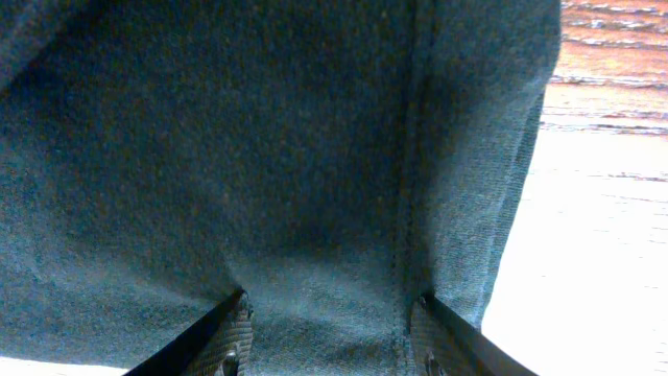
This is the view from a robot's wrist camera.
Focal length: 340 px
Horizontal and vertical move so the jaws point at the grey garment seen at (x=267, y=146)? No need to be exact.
1cm to the left; 5cm up.
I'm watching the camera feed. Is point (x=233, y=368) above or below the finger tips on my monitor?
Below.
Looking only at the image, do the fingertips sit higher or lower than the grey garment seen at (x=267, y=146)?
Lower.
